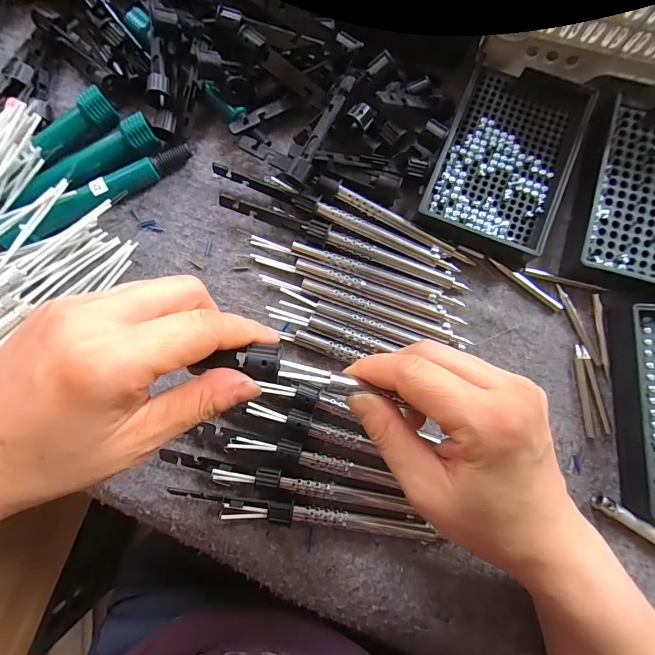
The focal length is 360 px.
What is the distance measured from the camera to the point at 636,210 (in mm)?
259

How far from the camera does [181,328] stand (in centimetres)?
14.7

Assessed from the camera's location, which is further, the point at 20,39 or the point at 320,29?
the point at 20,39

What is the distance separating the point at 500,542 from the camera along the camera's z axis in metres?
0.163

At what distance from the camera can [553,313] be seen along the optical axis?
26.6 cm

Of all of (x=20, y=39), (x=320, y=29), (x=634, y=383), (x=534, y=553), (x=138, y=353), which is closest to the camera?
(x=138, y=353)

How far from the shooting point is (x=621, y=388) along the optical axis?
251mm

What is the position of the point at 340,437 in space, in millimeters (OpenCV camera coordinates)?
(9, 75, 247)

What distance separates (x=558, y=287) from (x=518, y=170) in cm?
9.1

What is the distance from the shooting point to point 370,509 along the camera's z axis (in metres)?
0.244

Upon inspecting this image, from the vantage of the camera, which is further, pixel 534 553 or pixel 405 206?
pixel 405 206

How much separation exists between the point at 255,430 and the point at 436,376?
148 millimetres

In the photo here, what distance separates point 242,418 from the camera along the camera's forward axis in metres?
0.260

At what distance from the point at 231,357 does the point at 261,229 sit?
0.136 meters

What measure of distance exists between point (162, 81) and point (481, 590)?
0.424 meters

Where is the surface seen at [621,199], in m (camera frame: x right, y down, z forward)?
(0.212, -0.092, 0.261)

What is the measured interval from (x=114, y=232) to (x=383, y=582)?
319mm

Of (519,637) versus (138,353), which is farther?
(519,637)

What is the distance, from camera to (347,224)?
267 mm

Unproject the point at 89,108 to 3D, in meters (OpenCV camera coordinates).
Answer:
(-0.179, -0.165, 0.272)

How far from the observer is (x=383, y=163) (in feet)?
0.871

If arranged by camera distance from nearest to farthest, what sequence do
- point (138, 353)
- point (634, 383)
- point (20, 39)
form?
1. point (138, 353)
2. point (634, 383)
3. point (20, 39)

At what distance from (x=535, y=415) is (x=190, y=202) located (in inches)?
10.69
